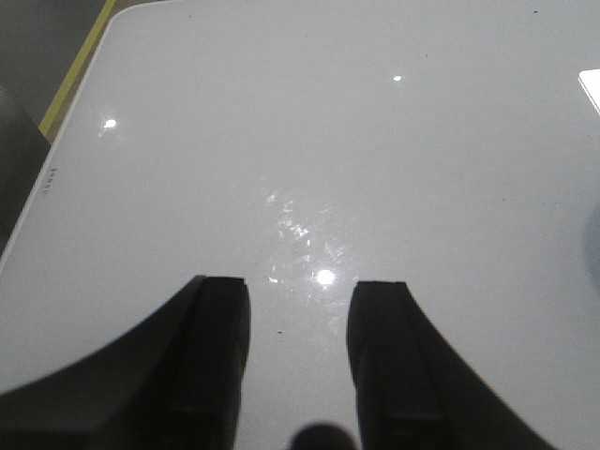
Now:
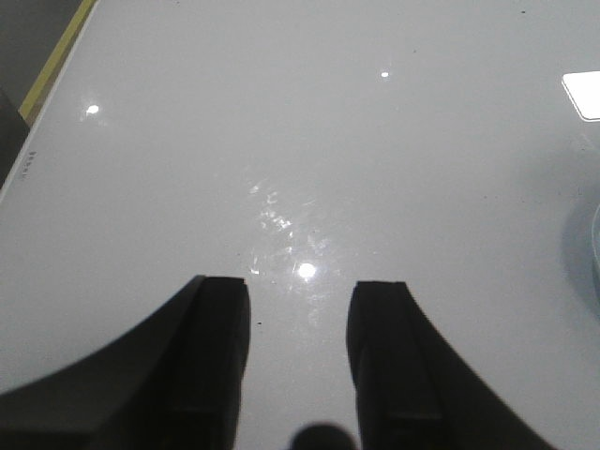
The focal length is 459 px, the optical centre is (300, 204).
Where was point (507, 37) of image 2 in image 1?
[520, 36]
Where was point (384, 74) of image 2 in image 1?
[397, 78]
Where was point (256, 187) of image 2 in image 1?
[272, 196]
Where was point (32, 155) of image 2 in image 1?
[53, 171]
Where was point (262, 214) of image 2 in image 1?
[280, 222]
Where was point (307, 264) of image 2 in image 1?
[326, 272]
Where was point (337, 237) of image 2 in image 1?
[355, 244]
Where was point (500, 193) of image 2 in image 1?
[518, 195]
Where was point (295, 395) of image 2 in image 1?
[318, 403]
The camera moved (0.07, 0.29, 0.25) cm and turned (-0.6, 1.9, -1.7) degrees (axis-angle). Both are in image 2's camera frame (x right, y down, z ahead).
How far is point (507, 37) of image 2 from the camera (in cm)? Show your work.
In image 1: (520, 36)
Lens distortion: small
Corrected for the turn = (520, 36) rotated by (0.6, -1.9, 1.7) degrees = (507, 39)
Disparity in y = 39 - 37 = 2 px, too small to triangulate
Depth ≈ 57.7 cm
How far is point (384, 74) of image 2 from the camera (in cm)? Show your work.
In image 1: (397, 78)
Lens distortion: small
Corrected for the turn = (397, 78) rotated by (0.6, -1.9, 1.7) degrees = (385, 76)
Disparity in y = 76 - 74 = 2 px, too small to triangulate
Depth ≈ 55.8 cm
